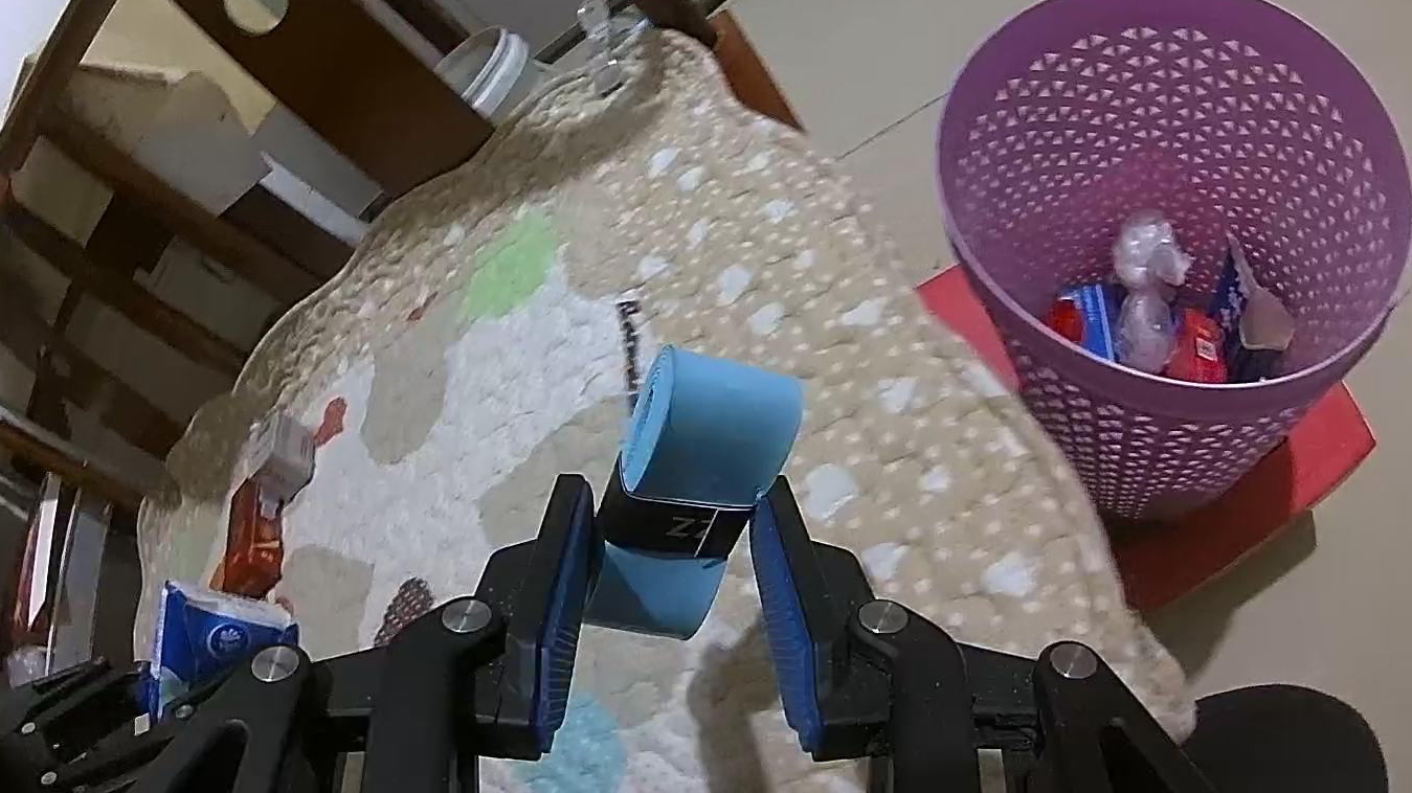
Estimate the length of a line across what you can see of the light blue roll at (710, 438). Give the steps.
Physical size ≈ 2.6 cm
Edge pixels: (694, 503), (730, 361)
Apparent size = √((730 - 694)² + (503 - 361)²) = 146 px
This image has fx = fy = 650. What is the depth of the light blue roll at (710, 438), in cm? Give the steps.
Distance from the camera = focal length × physical size / apparent size = 650 × 2.6 / 146 = 11.6 cm
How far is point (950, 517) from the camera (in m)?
0.152
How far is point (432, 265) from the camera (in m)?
0.429
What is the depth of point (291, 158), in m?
1.620
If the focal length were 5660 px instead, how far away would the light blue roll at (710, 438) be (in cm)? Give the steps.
Distance from the camera = focal length × physical size / apparent size = 5660 × 2.6 / 146 = 100.8 cm
